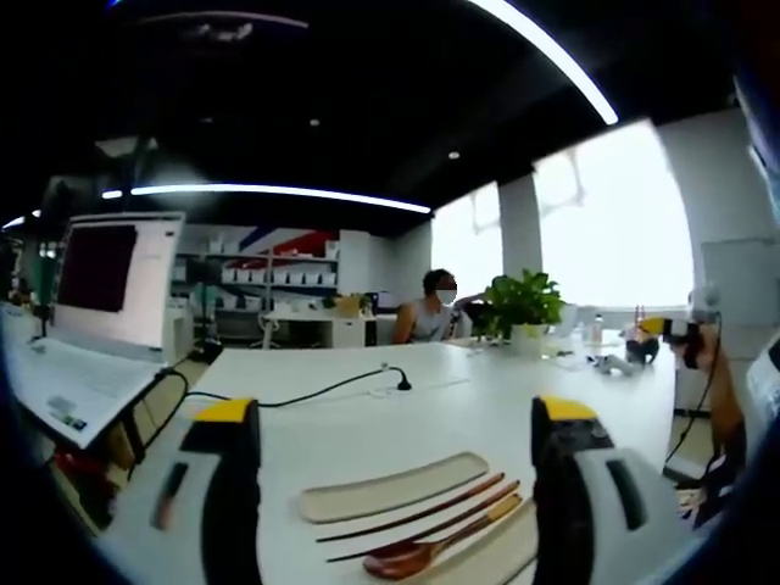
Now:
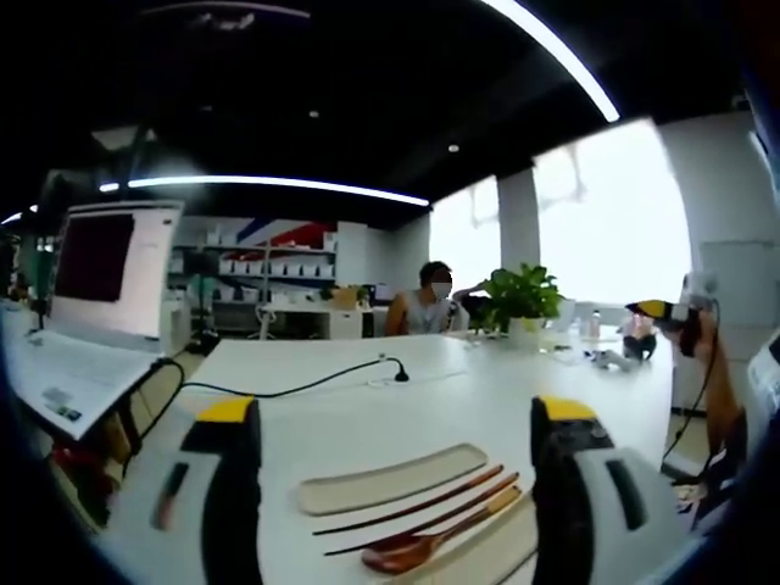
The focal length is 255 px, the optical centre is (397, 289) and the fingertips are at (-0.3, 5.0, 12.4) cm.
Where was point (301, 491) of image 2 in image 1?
[303, 500]
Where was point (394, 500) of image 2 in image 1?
[395, 508]
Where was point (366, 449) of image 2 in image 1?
[368, 458]
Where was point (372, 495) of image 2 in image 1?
[373, 503]
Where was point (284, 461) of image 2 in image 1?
[286, 468]
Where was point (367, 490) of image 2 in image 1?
[368, 499]
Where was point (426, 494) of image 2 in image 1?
[426, 502]
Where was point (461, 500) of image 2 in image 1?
[461, 508]
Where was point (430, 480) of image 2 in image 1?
[431, 489]
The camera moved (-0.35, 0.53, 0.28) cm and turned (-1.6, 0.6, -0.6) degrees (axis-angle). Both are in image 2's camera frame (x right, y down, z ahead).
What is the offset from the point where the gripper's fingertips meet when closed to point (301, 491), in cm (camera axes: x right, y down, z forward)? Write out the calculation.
In image 1: (303, 500)
Lens distortion: too large to triangulate
Estimated depth ≈ 20.0 cm
Right of the camera ≈ -10.6 cm
Down from the camera ≈ 22.3 cm
From the fingertips = (right, down, depth) - fingertips = (-10.6, 22.3, 20.0) - (-0.3, 5.0, 12.4) = (-10.3, 17.3, 7.6) cm
Would closing now pinch that exact spot? no
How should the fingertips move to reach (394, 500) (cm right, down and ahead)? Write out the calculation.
In image 1: (395, 508)
Lens distortion: too large to triangulate
Estimated depth ≈ 20.5 cm
Right of the camera ≈ -0.3 cm
Down from the camera ≈ 22.7 cm
From the fingertips = (right, down, depth) - fingertips = (-0.3, 22.7, 20.5) - (-0.3, 5.0, 12.4) = (0.0, 17.7, 8.1) cm
Would closing now pinch that exact spot? no
